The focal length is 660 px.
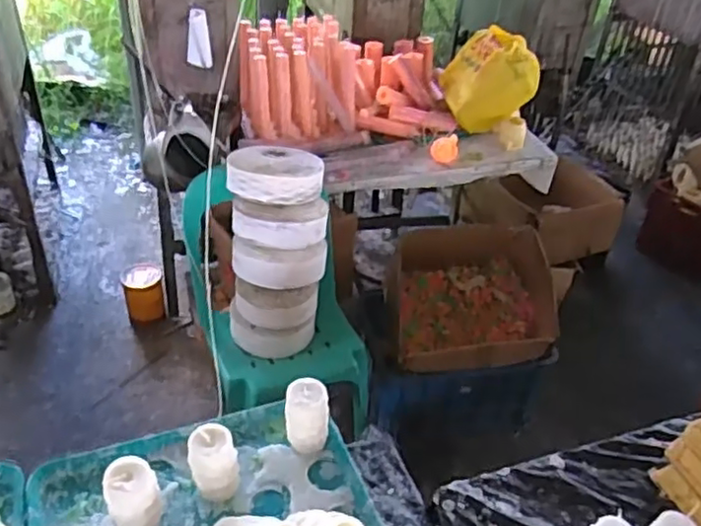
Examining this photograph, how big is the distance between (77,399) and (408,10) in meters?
1.53

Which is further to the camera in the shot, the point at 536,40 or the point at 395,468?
the point at 536,40

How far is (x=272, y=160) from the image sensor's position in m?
1.46

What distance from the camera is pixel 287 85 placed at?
1705 millimetres

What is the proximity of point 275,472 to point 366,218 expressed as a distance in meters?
1.64

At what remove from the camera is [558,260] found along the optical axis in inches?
85.03

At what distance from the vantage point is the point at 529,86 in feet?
5.84

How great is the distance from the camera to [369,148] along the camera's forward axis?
177.4 centimetres

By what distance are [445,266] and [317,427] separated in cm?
103.0

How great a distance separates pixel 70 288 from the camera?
2.18 m

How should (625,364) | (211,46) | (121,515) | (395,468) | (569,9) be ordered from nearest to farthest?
(121,515), (395,468), (211,46), (625,364), (569,9)

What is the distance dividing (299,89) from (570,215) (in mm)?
962

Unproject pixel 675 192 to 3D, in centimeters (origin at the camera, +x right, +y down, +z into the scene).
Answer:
(120.5, -25.9, 248.5)

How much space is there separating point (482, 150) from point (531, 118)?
2.524ft

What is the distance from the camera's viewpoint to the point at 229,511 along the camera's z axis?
0.90 m

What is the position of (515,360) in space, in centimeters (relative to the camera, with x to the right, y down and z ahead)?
(42.6, 25.3, 172.0)

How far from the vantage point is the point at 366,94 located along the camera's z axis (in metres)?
1.83

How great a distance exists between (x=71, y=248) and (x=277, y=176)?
1.28 metres

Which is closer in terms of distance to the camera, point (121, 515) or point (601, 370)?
point (121, 515)

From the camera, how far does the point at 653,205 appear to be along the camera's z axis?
2.55m

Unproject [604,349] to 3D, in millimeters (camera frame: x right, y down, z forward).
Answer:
(774, 264, 2030)

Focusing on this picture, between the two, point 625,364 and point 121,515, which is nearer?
point 121,515

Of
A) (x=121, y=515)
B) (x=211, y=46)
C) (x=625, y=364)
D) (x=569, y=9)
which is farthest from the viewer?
(x=569, y=9)
